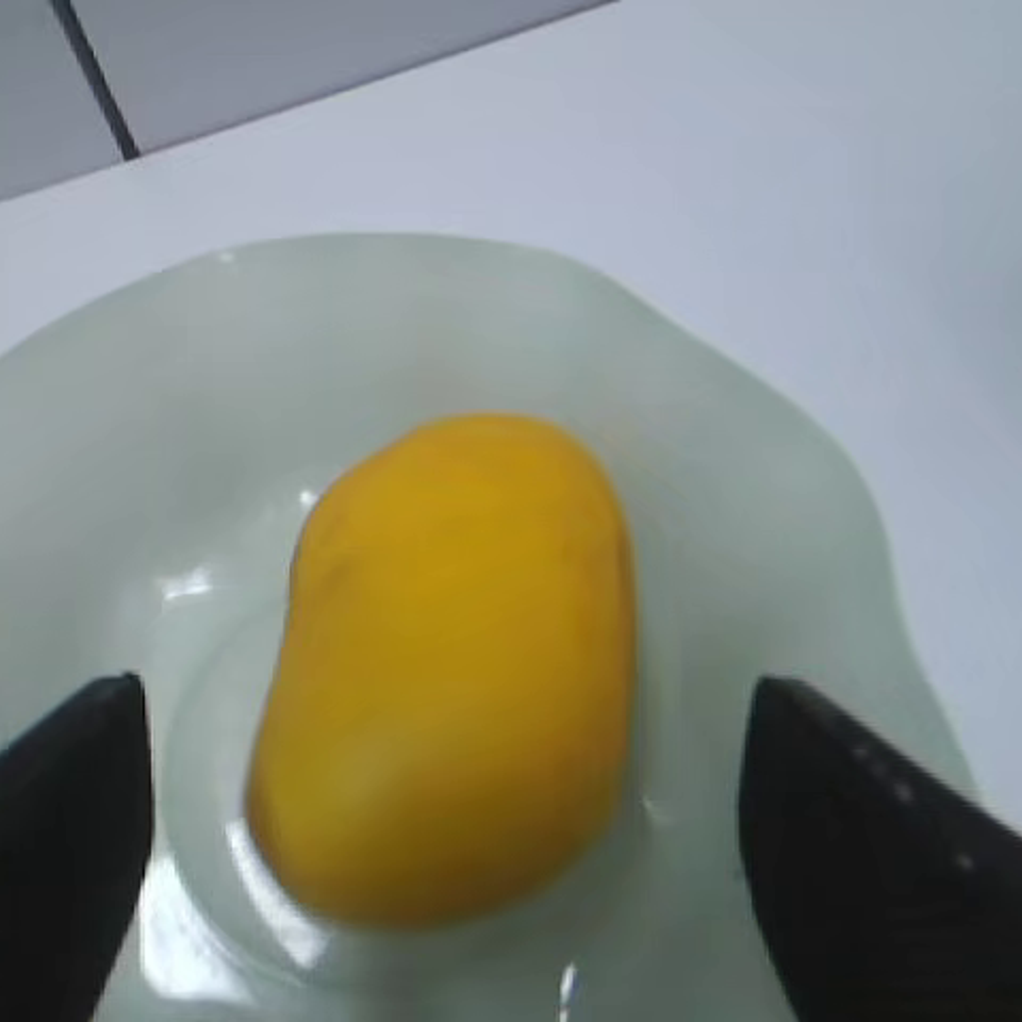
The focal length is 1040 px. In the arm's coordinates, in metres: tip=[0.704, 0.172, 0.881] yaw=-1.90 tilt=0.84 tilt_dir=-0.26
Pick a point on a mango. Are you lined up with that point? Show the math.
Mango: pixel (450, 663)
Where the gripper would land if it went straight down: (463, 850)
Error right in the image ≈ -0.001 m
Error up in the image ≈ 0.029 m
Image right, in the arm's axes = (cos(yaw), sin(yaw)) = (cos(-1.90), sin(-1.90)) = (-0.323, -0.946)
Image up, in the arm's axes = (-sin(yaw), cos(yaw)) = (0.946, -0.323)
Move = error right × image right + error up × image up = -0.001 × (-0.323, -0.946) + 0.029 × (0.946, -0.323) = (0.028, -0.008) m
New position = tip + move = (0.704, 0.172) + (0.028, -0.008) = (0.732, 0.164) m
Length of the move = √(0.028² + (-0.008)²) = 0.029 m
Lined up (within 0.02 m)? 0.029 ≥ 0.02, so no
